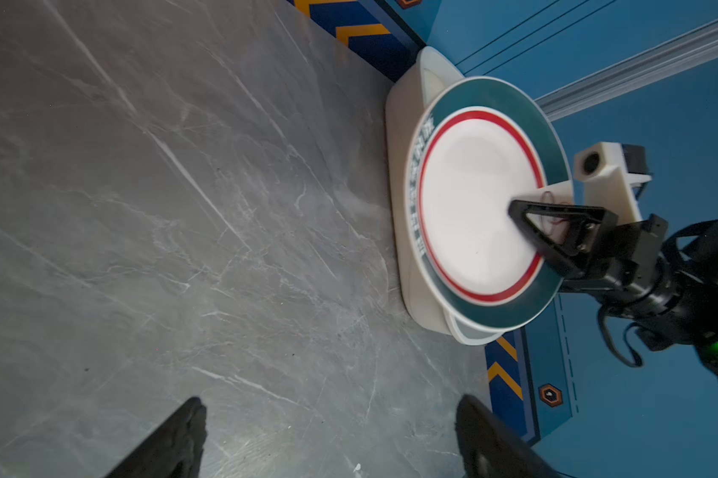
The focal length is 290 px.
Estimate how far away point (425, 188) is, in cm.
23.4
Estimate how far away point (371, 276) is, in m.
0.43
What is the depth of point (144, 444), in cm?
6.9
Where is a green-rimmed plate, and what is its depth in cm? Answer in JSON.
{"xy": [488, 156], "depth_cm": 26.1}
